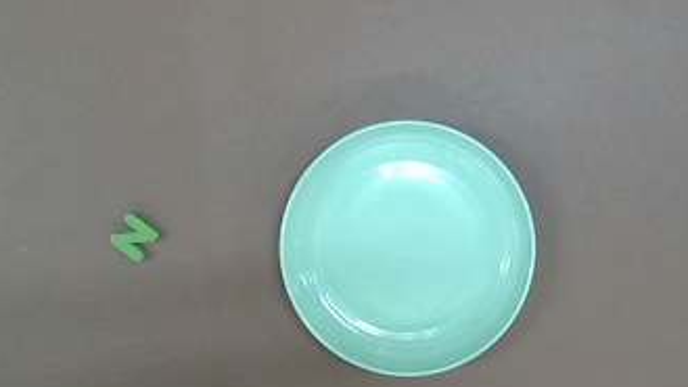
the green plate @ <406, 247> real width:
200 millimetres.
